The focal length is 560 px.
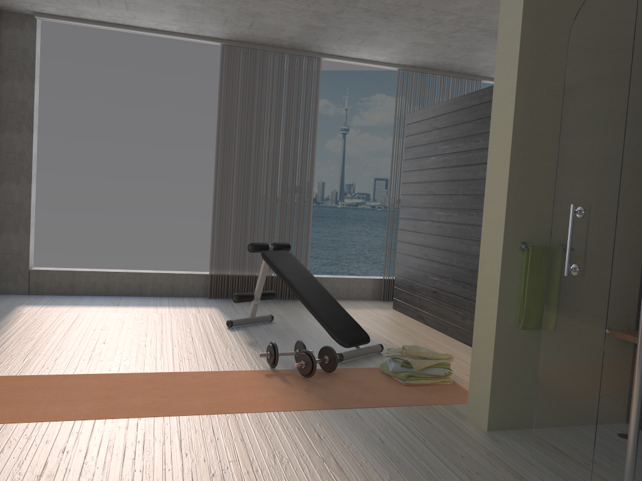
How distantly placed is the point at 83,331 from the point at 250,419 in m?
2.14

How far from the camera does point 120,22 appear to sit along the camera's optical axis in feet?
18.0

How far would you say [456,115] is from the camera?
501 cm

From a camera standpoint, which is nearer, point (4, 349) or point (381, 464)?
point (381, 464)

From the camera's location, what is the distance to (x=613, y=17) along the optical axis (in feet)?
7.16

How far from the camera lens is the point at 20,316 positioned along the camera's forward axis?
467 centimetres

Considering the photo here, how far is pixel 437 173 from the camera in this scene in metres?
5.30

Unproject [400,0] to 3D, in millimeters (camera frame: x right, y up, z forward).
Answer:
(633, 1919, 4437)

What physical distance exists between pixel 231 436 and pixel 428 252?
329 cm

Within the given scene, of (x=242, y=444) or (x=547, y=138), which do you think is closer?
(x=242, y=444)

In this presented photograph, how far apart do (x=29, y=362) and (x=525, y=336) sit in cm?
294

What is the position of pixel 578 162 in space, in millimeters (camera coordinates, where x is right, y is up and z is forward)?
(1080, 327, 2327)

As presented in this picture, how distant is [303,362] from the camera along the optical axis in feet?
11.4

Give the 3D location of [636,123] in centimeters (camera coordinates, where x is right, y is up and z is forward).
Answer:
(116, 43, 205)

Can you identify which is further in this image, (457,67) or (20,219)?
(457,67)

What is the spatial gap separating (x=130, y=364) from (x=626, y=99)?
10.1ft

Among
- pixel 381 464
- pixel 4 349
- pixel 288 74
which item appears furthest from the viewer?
pixel 288 74

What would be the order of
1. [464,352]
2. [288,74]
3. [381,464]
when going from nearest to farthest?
[381,464]
[464,352]
[288,74]

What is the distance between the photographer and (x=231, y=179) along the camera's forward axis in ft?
19.7

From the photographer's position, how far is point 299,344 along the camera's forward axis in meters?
3.76

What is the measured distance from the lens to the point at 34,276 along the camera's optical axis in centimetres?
562

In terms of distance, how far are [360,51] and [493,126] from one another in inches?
134

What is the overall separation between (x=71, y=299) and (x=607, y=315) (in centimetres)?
498
